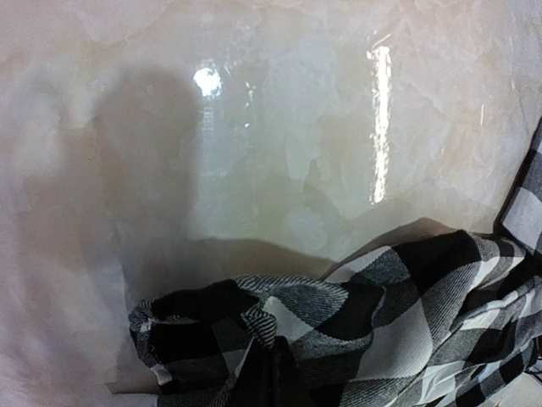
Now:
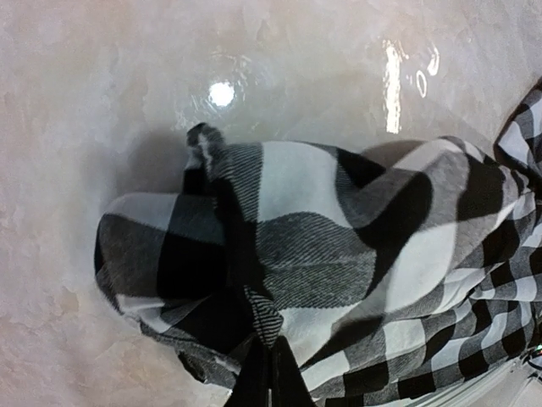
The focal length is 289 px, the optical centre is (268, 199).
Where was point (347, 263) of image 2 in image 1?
out of view
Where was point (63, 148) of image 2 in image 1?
[80, 331]
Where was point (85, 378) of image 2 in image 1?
out of view
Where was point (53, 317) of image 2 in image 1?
out of view
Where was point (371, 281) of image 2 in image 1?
out of view
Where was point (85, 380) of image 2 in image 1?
out of view
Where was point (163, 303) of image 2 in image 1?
out of view
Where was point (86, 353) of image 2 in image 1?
out of view
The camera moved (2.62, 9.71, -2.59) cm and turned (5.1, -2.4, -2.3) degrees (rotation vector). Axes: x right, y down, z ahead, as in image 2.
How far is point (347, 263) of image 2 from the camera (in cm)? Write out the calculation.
Same point in image 1: out of view, so can't triangulate
Depth by eye: about 10.1 cm
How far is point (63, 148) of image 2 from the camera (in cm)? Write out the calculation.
Same point in image 1: (80, 331)
Lens distortion: too large to triangulate
Depth by eye: about 13.2 cm
